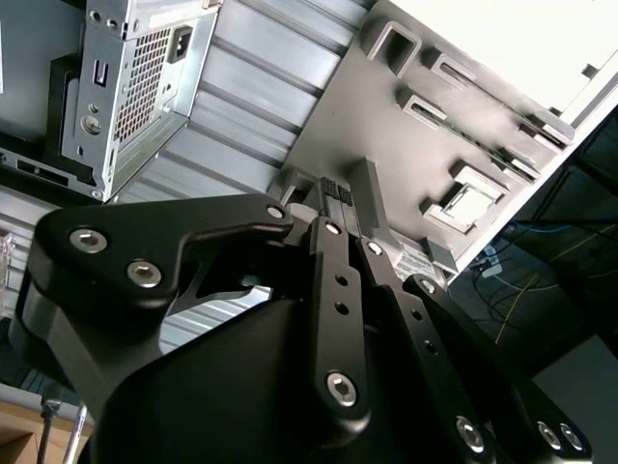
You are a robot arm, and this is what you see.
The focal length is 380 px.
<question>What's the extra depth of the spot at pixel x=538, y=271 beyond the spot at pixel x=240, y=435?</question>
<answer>135.2 cm</answer>
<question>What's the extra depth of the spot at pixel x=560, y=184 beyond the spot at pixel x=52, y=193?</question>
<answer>102.7 cm</answer>
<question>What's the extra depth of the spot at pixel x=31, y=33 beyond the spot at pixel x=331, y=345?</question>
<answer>10.2 cm</answer>
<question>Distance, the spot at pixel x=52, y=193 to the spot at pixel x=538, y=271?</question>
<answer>157.1 cm</answer>
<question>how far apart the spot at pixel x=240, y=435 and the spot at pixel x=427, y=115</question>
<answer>31.3 cm</answer>
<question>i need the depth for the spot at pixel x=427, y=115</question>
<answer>32.1 cm</answer>
